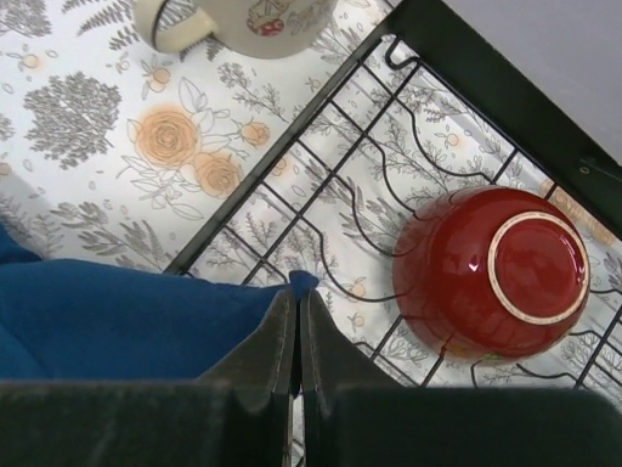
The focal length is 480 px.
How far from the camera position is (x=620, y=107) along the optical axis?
326mm

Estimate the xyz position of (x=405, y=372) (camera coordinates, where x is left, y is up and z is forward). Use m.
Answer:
(-0.062, -0.092, 0.316)

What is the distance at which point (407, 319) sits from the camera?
0.293 meters

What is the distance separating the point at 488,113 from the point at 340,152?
10.4cm

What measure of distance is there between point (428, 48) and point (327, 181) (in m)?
0.111

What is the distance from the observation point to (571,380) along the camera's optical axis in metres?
0.328

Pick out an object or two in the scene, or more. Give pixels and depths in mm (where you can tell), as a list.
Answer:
- upturned red bowl (491, 271): 248 mm
- black wire rack (401, 246)

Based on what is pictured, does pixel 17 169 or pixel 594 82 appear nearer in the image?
pixel 17 169

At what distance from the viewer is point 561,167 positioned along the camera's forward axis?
321 millimetres

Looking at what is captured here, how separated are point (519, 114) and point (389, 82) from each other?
0.092 m

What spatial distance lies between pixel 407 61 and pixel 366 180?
0.293 ft

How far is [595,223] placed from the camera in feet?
1.131

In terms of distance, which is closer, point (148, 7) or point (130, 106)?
point (148, 7)

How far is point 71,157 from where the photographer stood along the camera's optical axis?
0.297m

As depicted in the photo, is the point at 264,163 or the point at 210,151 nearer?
the point at 264,163

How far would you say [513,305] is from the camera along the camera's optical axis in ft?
0.808

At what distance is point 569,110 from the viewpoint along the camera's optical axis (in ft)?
1.157

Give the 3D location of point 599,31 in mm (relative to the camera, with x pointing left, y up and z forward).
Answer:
(-179, 126, 298)
